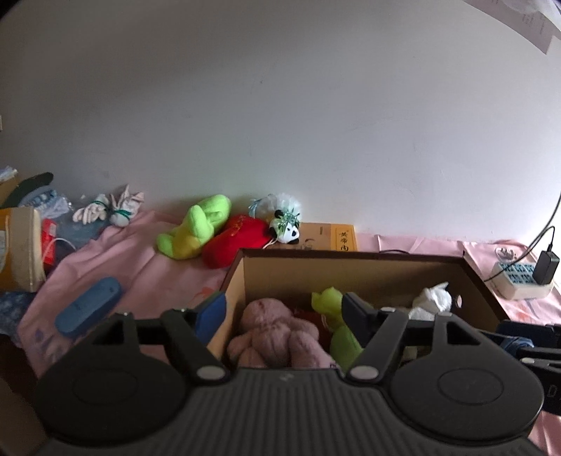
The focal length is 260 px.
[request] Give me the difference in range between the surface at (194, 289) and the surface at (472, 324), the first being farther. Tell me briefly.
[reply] Just about 0.162 m.
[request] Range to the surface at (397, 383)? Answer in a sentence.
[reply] The depth is 0.053 m.
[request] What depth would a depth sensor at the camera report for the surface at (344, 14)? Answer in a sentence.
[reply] It's 0.377 m away.
